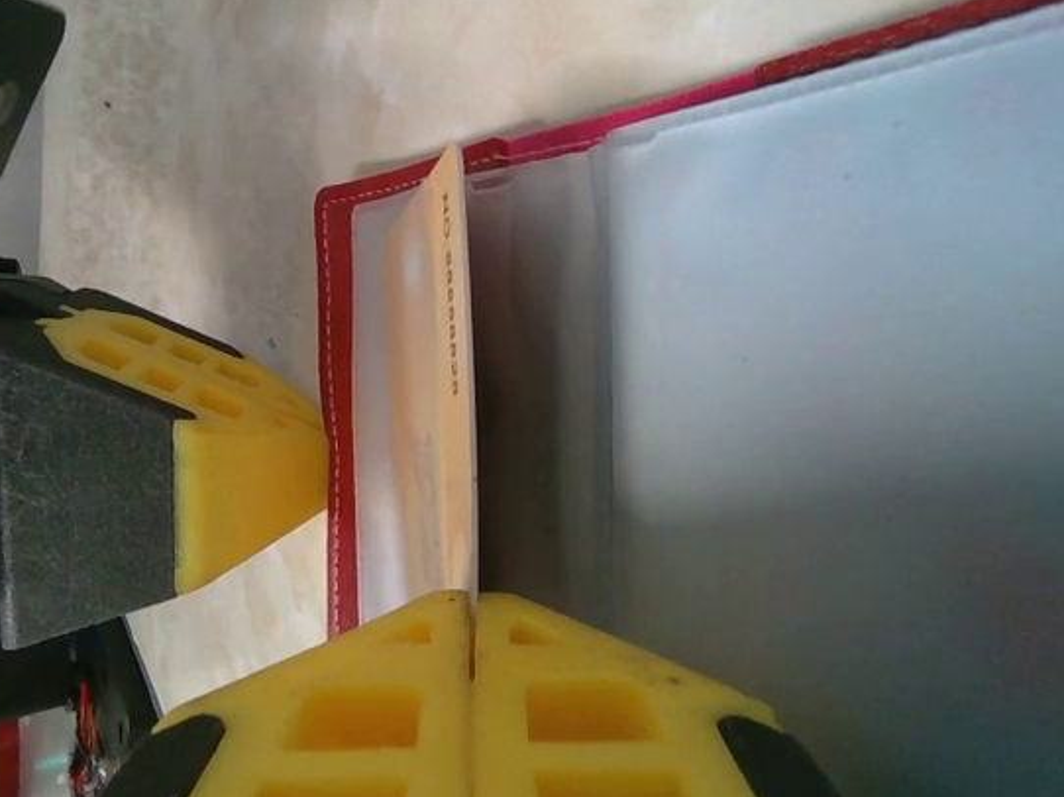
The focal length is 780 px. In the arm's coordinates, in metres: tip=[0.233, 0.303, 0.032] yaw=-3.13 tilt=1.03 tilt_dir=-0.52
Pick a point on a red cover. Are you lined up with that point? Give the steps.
Red cover: at (499, 152)
Where the gripper would land, going straight down: (608, 598)
Offset right in the image: about -0.020 m
Offset up in the image: about 0.065 m
Image right, in the arm's axes = (cos(yaw), sin(yaw)) = (cos(-3.13), sin(-3.13)) = (-1.000, -0.012)
Image up, in the arm's axes = (-sin(yaw), cos(yaw)) = (0.012, -1.000)
Move = offset right * image right + offset up * image up = -0.020 * (-1.000, -0.012) + 0.065 * (0.012, -1.000) = (0.021, -0.065) m
Target = tip + move = (0.233, 0.303) + (0.021, -0.065) = (0.254, 0.238) m
Distance to move = sqrt(0.021^2 + (-0.065)^2) = 0.068 m
Lined up (within 0.02 m)? 0.068 >= 0.02, so no
